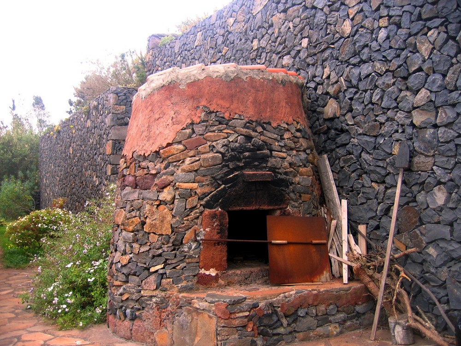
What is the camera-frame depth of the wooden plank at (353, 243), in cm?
485.5
